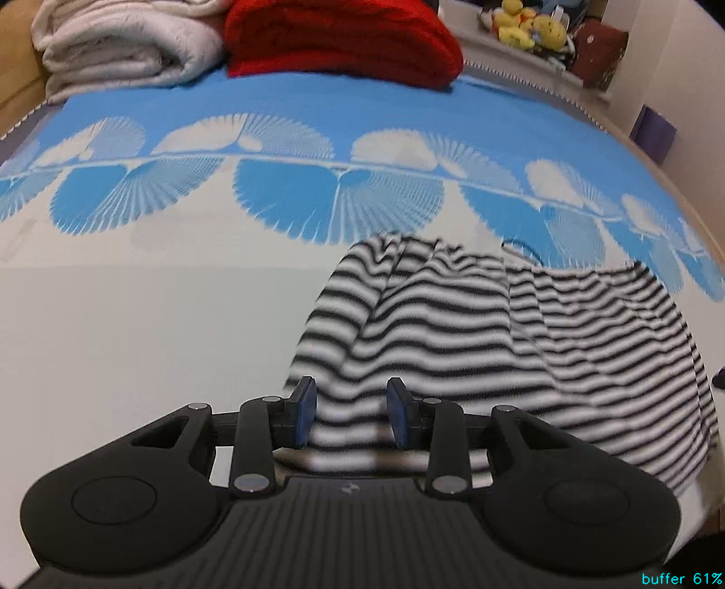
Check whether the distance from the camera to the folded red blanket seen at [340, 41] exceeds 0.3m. Yep.
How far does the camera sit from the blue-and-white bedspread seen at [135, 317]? Somewhere near 0.246m.
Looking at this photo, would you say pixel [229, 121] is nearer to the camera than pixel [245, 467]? Nope.
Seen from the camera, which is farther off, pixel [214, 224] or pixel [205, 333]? I think pixel [214, 224].
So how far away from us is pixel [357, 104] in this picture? I'd say 0.574m.
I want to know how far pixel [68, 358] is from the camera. The depth is 0.210m.
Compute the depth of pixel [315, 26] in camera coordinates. 0.561m or so.
